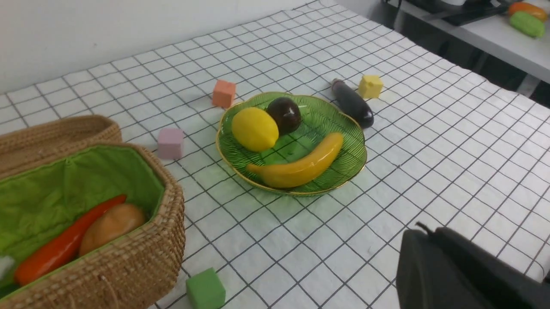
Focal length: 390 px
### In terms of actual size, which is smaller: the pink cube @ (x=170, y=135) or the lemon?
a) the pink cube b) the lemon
a) the pink cube

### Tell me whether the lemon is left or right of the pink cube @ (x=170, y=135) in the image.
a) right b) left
a) right

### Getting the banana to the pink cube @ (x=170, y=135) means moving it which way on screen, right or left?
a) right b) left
b) left

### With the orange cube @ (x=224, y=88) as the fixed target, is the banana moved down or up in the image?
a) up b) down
a) up

